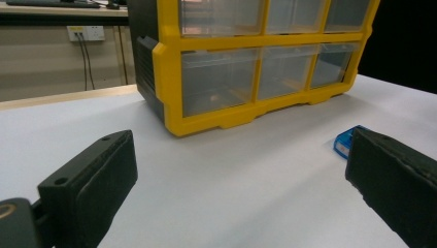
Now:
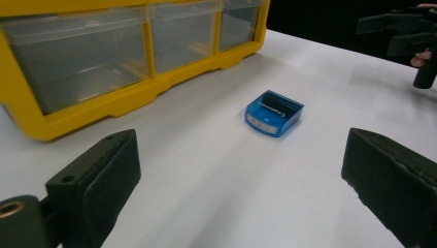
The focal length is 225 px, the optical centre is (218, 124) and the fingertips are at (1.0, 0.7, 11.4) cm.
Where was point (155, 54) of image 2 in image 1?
[259, 84]
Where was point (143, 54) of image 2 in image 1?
[251, 83]
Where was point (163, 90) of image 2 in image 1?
[260, 114]
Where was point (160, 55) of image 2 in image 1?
[262, 85]
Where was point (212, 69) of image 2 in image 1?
[302, 103]
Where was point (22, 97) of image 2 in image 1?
[177, 102]
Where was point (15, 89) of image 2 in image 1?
[175, 96]
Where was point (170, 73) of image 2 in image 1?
[267, 101]
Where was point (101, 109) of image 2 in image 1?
[215, 120]
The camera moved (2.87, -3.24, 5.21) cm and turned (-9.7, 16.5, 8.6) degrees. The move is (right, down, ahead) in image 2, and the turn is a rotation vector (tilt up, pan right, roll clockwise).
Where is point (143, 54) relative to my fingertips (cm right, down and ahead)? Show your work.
Match in image 1: (251, 83)
Lens distortion: small
With the camera's turn undone = (251, 83) rotated by (9.7, -16.5, -8.6) degrees = (176, 42)
Shift in x = 176 - 143 = 33 px
Pixels from centre = 176 - 218 = -42 px
Depth = (focal length * move right - pixels from centre * move ahead) / shift = (225 * 2.87 - (-42) * 5.21) / 33 = (645.75 - (-218.82)) / 33 = 864.57 / 33 = 26.2 cm
Right of the camera = (x - centre x) * depth / focal length = (143 - 218) * 26.2 / 225 = -8.7 cm
Down from the camera = (y - centre y) * depth / focal length = (54 - 124) * 26.2 / 225 = -8.2 cm
Offset = (right, down, depth) - fingertips = (-8.7, -8.2, 26.2) - (1.0, 0.7, 11.4) = (-9.7, -8.9, 14.8) cm
Between the fingers? no
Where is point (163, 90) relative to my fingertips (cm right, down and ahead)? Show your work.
Match in image 1: (260, 114)
Lens distortion: small
With the camera's turn undone = (260, 114) rotated by (9.7, -16.5, -8.6) degrees = (190, 74)
Shift in x = 190 - 163 = 27 px
Pixels from centre = 190 - 218 = -28 px
Depth = (focal length * move right - pixels from centre * move ahead) / shift = (225 * 2.87 - (-28) * 5.21) / 27 = (645.75 - (-145.88)) / 27 = 791.63 / 27 = 29.3 cm
Right of the camera = (x - centre x) * depth / focal length = (163 - 218) * 29.3 / 225 = -7.2 cm
Down from the camera = (y - centre y) * depth / focal length = (90 - 124) * 29.3 / 225 = -4.4 cm
Offset = (right, down, depth) - fingertips = (-7.2, -4.4, 29.3) - (1.0, 0.7, 11.4) = (-8.2, -5.1, 17.9) cm
Between the fingers? no
